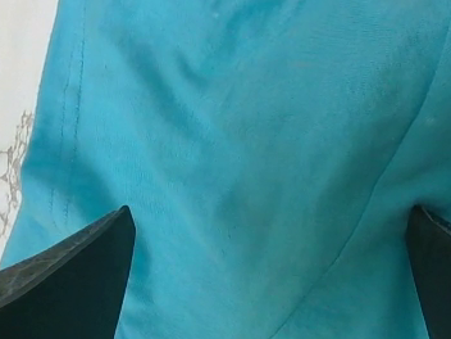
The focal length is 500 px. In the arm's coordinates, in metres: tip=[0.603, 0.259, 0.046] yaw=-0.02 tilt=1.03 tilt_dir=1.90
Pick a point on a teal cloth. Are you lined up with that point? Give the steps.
Teal cloth: at (270, 77)
Spot straight below the gripper: (285, 220)
Error right in the image ≈ -0.004 m
Error up in the image ≈ 0.046 m
Image right, in the arm's axes = (cos(yaw), sin(yaw)) = (cos(-0.02), sin(-0.02)) = (1.000, -0.020)
Image up, in the arm's axes = (-sin(yaw), cos(yaw)) = (0.020, 1.000)
Move = error right * image right + error up * image up = -0.004 * (1.000, -0.020) + 0.046 * (0.020, 1.000) = (-0.003, 0.046) m
Goal = tip + move = (0.603, 0.259) + (-0.003, 0.046) = (0.600, 0.305) m
Distance to move = sqrt((-0.003)^2 + 0.046^2) = 0.046 m
Lined up (within 0.02 m)? 0.046 >= 0.02, so no
